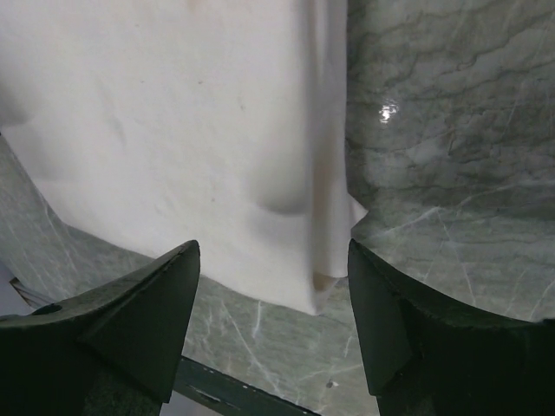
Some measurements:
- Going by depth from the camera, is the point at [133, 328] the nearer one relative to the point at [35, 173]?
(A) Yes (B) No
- A
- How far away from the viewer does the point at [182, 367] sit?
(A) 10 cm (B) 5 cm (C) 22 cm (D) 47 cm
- D
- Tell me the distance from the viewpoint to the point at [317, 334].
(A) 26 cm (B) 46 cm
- A
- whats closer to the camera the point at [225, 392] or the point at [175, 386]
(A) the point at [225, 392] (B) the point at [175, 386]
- A
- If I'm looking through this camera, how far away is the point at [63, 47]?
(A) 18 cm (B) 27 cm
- A
